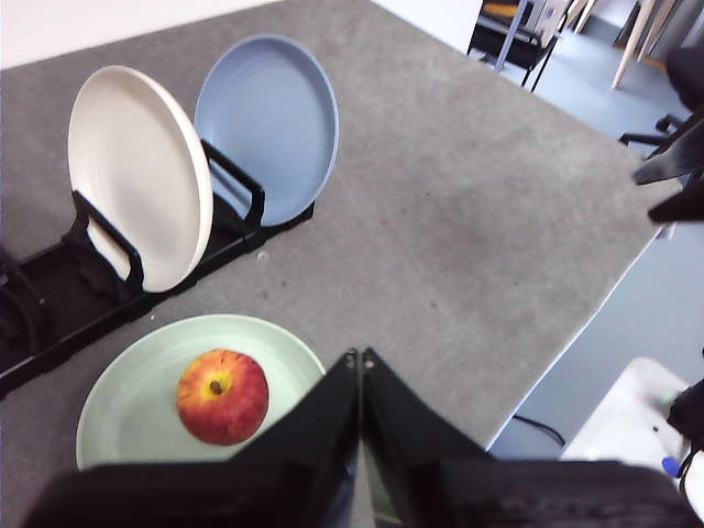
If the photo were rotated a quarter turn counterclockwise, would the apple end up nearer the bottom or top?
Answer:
bottom
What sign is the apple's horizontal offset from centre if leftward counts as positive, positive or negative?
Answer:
positive
